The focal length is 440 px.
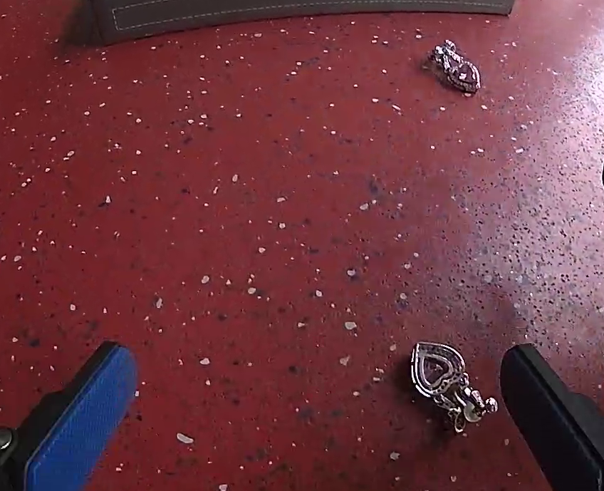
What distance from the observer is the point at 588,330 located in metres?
0.148

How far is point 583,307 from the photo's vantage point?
0.154 meters

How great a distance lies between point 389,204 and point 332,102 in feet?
0.214

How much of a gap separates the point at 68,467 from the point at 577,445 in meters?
0.102

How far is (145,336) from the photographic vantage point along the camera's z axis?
147 millimetres

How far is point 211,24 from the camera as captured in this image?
24.3cm

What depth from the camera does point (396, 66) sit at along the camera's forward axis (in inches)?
8.95

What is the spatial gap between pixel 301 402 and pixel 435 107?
0.157 metres

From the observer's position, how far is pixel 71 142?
0.194 meters

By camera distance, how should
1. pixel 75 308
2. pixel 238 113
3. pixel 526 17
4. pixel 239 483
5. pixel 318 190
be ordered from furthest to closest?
pixel 526 17 > pixel 238 113 > pixel 318 190 > pixel 75 308 > pixel 239 483

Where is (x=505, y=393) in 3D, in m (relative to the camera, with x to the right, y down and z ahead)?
(0.055, 0.041, 0.106)

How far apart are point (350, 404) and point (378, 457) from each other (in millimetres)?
20

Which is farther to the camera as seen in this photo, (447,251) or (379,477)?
(447,251)

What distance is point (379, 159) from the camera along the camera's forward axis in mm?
190

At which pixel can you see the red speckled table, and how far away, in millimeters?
(242,231), 169 millimeters

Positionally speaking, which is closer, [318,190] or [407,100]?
[318,190]

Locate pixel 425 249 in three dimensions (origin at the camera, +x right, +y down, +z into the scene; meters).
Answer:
(0.048, 0.002, 0.167)

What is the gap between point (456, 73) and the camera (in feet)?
0.709

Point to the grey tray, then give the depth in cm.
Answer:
[306,0], 24.1 cm

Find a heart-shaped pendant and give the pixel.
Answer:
[438,374]
